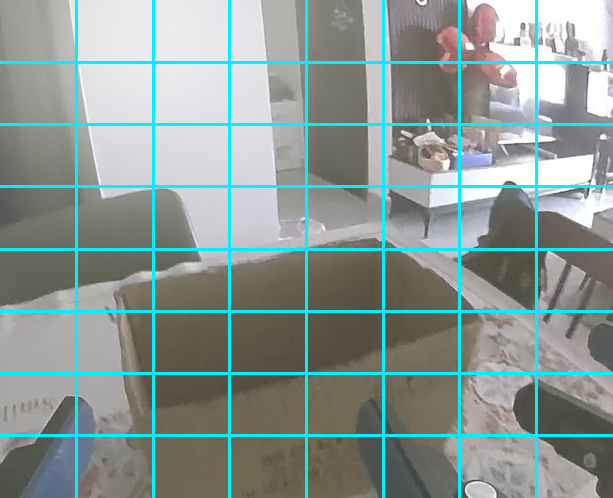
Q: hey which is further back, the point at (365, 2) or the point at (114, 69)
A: point at (365, 2)
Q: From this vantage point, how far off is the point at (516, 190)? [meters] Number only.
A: 0.77
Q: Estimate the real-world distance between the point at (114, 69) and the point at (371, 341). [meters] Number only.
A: 1.15
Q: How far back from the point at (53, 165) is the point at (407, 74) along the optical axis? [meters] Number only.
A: 1.21
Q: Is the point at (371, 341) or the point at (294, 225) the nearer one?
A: point at (371, 341)
